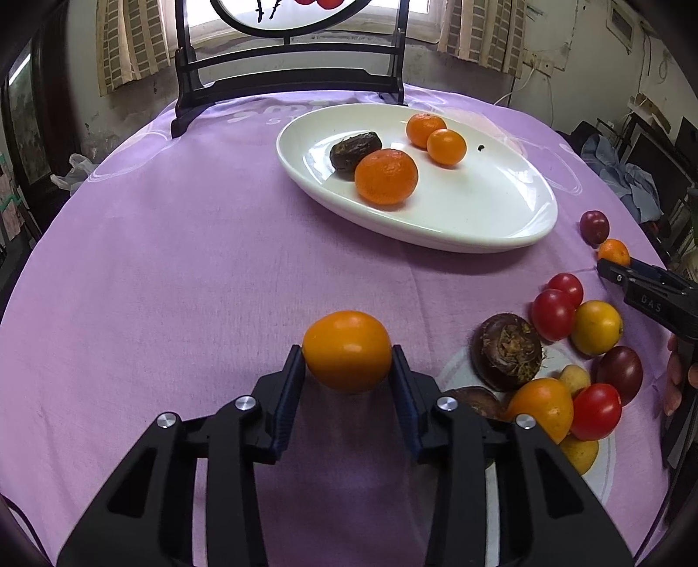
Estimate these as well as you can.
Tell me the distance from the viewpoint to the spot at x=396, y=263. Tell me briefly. The distance from the camera to the spot at x=396, y=263 is 16.2 cm.
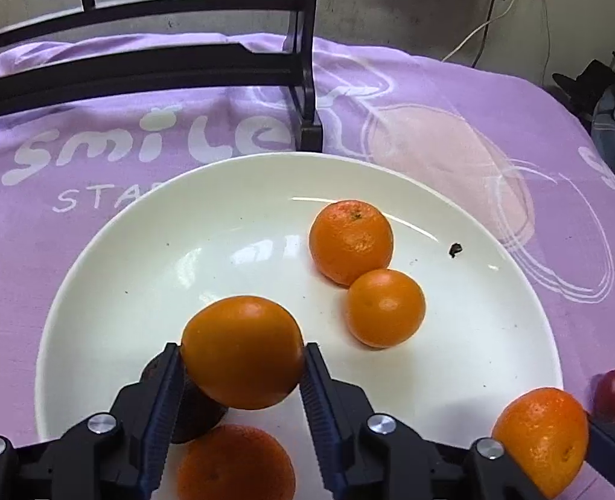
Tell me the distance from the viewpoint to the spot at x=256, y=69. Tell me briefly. The distance from the camera to the spot at x=256, y=69 is 28.0 cm.
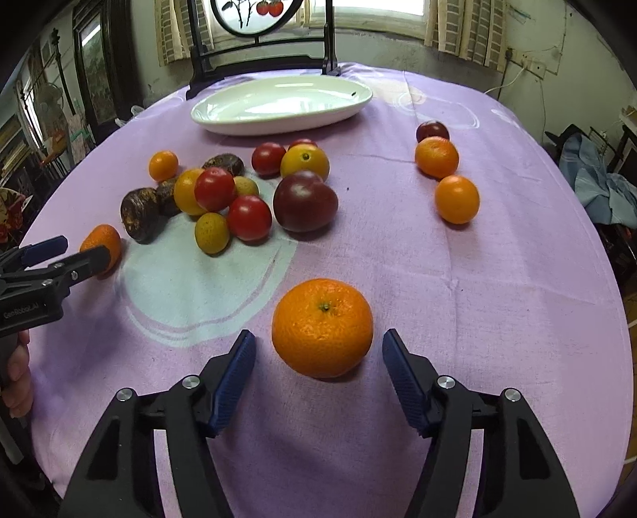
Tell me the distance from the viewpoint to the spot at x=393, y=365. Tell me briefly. The distance from the camera to the spot at x=393, y=365 is 9.8 cm.
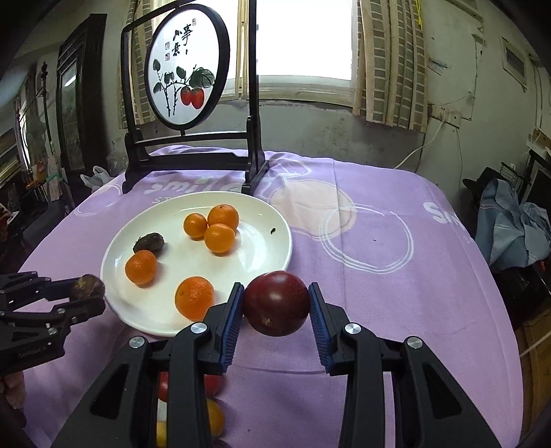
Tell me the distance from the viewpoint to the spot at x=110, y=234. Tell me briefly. The distance from the camera to the spot at x=110, y=234 is 30.0 cm.
